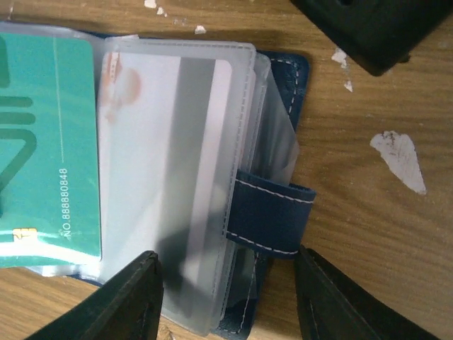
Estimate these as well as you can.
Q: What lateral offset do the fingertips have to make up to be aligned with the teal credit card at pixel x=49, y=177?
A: 0.067 m left
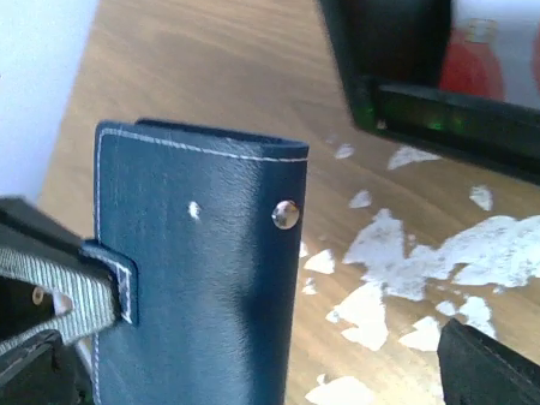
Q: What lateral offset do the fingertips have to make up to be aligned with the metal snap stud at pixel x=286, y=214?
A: 0.006 m right
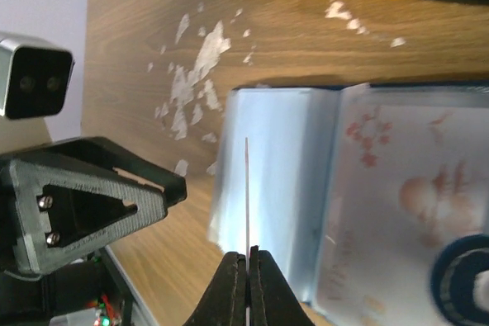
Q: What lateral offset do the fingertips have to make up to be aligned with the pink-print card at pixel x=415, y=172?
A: 0.055 m right
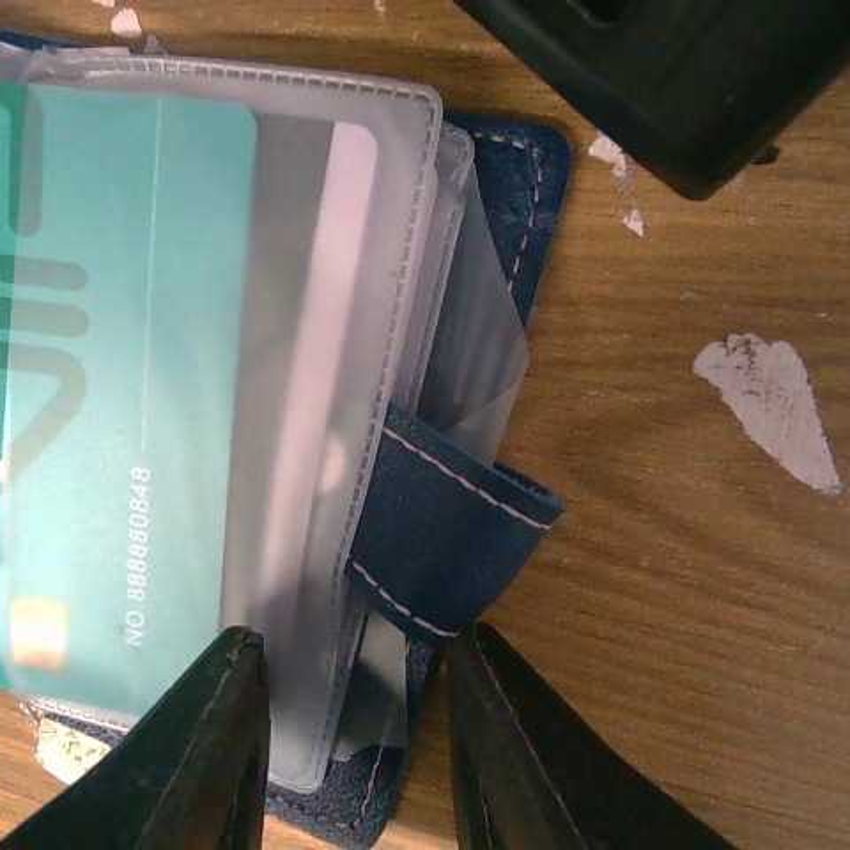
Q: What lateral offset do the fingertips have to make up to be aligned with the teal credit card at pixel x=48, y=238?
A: 0.041 m left
